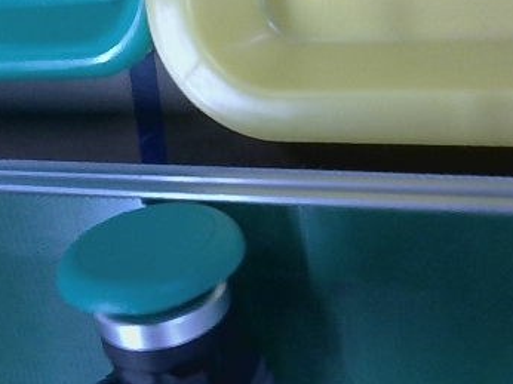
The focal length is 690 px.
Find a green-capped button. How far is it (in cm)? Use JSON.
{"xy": [153, 258], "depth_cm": 14.9}
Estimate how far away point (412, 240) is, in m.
0.148
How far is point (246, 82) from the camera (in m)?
0.188
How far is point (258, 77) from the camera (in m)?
0.190
